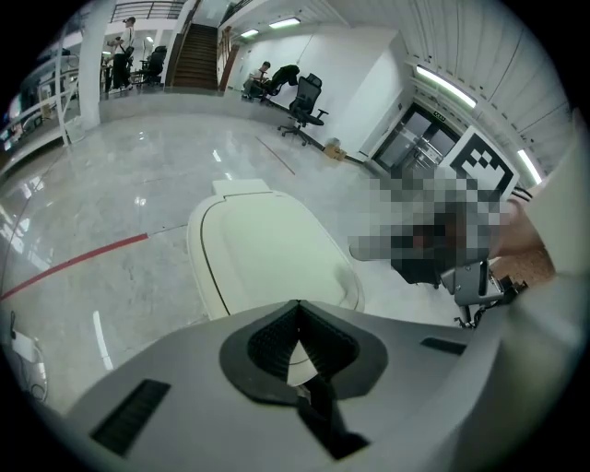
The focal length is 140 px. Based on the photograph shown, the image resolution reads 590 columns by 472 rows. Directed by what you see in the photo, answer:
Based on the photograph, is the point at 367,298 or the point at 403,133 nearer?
the point at 367,298

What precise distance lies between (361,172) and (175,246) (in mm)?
3422

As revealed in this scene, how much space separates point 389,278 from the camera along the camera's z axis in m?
0.929

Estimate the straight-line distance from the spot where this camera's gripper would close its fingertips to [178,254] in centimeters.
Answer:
55.9

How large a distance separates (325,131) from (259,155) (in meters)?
1.735

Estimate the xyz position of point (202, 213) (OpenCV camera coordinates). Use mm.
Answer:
(-124, -28, 164)

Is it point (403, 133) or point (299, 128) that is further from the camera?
point (403, 133)

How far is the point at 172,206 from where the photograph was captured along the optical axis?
0.527 meters

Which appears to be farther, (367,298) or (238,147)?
(238,147)

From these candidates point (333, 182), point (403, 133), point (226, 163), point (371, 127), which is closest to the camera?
point (226, 163)

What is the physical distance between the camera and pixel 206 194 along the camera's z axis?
65.7 cm

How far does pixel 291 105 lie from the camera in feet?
5.666

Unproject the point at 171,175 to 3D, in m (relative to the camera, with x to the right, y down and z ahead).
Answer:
(-0.731, -0.348, 0.618)

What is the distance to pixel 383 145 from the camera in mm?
3351

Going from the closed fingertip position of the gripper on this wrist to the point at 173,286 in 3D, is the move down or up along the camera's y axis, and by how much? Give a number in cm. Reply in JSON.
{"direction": "down", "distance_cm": 12.4}

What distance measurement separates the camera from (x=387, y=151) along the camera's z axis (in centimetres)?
334.2

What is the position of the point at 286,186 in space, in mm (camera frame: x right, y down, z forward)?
(-71, -371, 1036)

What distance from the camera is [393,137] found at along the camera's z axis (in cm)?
307.5

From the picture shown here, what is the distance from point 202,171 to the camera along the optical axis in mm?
749

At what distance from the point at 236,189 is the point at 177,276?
428mm

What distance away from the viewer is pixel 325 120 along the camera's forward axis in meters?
2.069

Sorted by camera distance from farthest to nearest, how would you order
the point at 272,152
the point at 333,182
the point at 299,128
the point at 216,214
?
the point at 299,128 > the point at 333,182 > the point at 272,152 > the point at 216,214

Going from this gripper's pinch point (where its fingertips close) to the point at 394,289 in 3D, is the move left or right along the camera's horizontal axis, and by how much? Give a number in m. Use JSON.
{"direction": "right", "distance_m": 0.738}

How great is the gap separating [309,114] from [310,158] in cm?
87.2

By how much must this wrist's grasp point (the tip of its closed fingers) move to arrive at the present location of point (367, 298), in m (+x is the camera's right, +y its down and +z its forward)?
(0.415, 0.321, 0.612)

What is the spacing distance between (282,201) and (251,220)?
0.076 m

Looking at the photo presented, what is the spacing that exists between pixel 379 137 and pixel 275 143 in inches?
131.11
